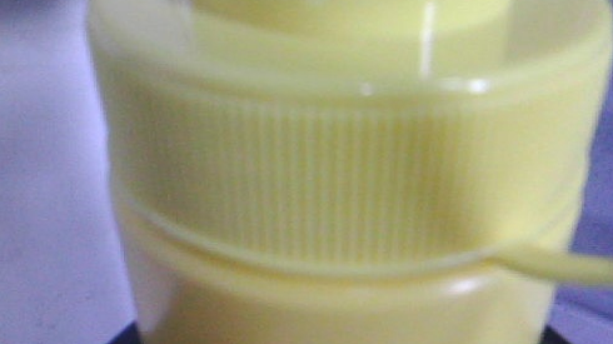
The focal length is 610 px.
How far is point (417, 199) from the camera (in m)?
0.061
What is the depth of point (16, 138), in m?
0.183
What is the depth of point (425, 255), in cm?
6.5
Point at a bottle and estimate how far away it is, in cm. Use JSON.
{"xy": [353, 89], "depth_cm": 5.5}
